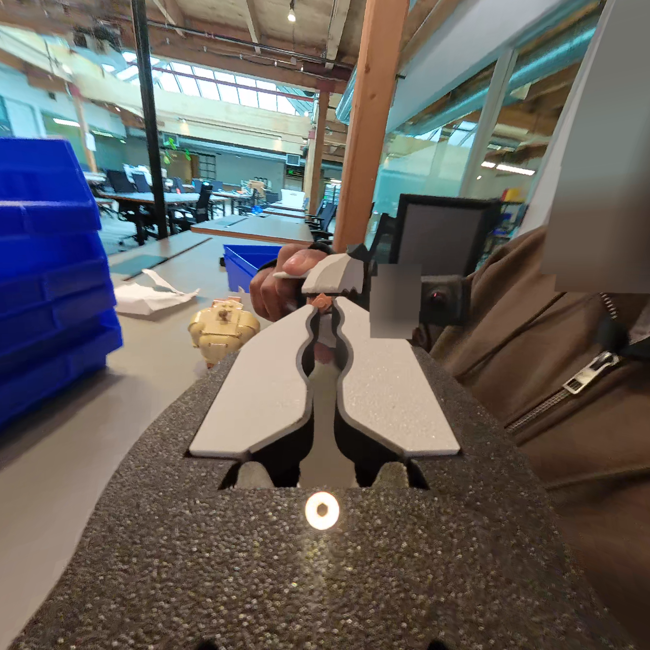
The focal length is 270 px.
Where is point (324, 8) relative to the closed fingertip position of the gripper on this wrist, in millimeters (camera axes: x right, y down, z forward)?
(-11, -4447, 3702)

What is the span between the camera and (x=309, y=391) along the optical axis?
0.259ft

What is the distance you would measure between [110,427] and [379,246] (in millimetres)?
1629

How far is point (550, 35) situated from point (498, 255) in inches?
153.44

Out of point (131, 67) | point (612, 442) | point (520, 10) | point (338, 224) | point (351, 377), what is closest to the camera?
point (351, 377)

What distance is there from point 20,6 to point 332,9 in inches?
174.49

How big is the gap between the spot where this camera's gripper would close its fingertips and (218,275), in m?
0.897

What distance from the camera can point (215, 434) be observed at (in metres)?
0.067

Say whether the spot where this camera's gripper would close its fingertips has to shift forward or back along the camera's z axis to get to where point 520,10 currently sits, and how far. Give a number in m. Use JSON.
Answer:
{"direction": "forward", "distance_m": 1.948}

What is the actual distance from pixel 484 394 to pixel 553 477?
0.264 feet

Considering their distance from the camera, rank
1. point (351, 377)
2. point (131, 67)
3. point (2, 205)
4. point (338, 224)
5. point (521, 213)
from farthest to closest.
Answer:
point (131, 67) → point (521, 213) → point (338, 224) → point (2, 205) → point (351, 377)

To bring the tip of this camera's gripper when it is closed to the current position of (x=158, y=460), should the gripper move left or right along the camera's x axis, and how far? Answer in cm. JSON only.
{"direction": "left", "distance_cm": 3.7}

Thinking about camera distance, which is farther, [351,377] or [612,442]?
[612,442]

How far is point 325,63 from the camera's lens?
4.782 metres

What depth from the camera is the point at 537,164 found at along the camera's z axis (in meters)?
4.140

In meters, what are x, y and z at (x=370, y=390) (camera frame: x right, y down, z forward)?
(0.013, 0.019, 0.079)

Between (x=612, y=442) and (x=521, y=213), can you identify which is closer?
(x=612, y=442)

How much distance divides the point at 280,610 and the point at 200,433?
40 millimetres

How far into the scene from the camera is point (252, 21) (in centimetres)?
394.0

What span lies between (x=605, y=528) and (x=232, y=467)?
0.643ft

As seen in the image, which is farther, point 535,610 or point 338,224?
point 338,224

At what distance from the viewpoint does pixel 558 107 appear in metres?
3.609

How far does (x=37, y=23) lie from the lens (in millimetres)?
3958

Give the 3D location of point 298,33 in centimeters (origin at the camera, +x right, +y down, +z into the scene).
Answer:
(-43.8, -480.1, 449.5)

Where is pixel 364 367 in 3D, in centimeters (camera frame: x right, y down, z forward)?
(1.2, 1.4, 8.7)

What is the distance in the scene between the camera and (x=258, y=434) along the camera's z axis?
6.7 centimetres

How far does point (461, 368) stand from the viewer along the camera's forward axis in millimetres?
281
